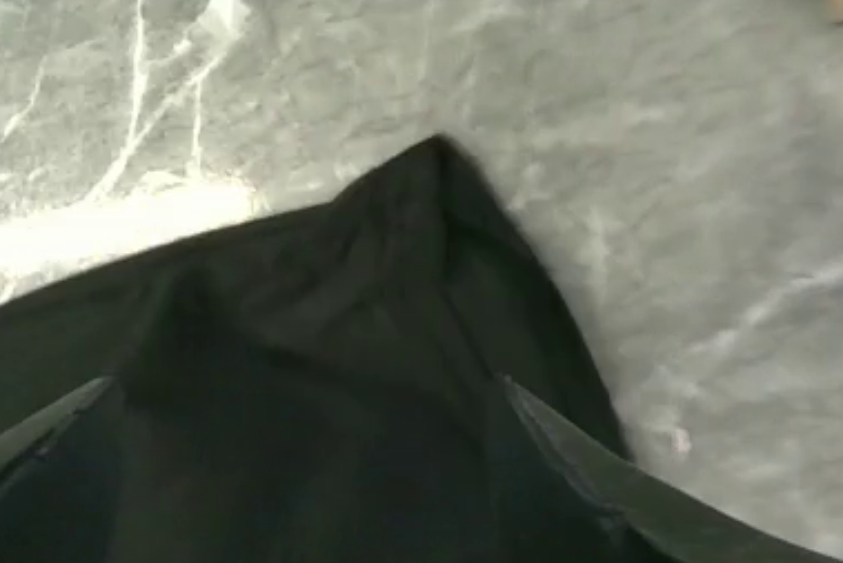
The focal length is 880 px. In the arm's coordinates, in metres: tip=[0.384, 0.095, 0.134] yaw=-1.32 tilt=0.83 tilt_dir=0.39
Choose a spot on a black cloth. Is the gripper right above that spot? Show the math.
Black cloth: pixel (263, 526)
Spot straight below the gripper: (376, 334)
Offset right in the picture ≈ -0.035 m
Offset up in the picture ≈ -0.060 m
Picture right, in the arm's axes = (cos(yaw), sin(yaw)) = (cos(-1.32), sin(-1.32)) = (0.248, -0.969)
Picture up, in the arm's axes = (-sin(yaw), cos(yaw)) = (0.969, 0.248)
Move = offset right × picture right + offset up × picture up = -0.035 × (0.248, -0.969) + (-0.060) × (0.969, 0.248) = (-0.067, 0.019) m
Target = tip + move = (0.384, 0.095) + (-0.067, 0.019) = (0.317, 0.114) m
Distance to move = √((-0.067)² + 0.019²) = 0.070 m
Lined up (within 0.02 m)? 0.070 ≥ 0.02, so no
